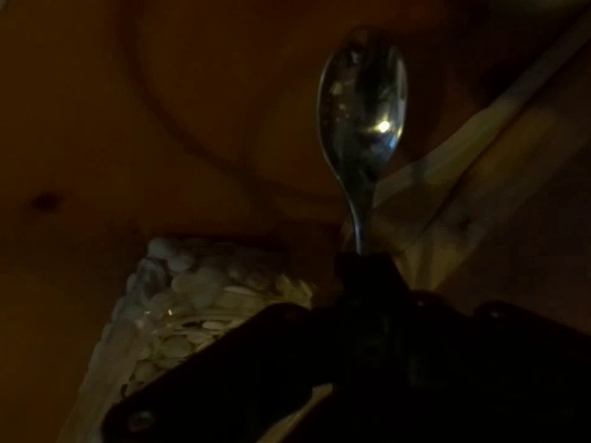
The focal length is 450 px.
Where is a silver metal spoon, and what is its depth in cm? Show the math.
Pixel: (362, 104)
Opposite edges: (320, 142), (399, 142)
Apparent size = 399 - 320 = 79 px
Real size ≈ 2.8 cm
Distance from the camera = focal length · real size / apparent size = 450 · 2.8 / 79 = 15.9 cm
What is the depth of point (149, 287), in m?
0.23
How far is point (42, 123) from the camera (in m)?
0.17
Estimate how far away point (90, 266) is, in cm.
22.4
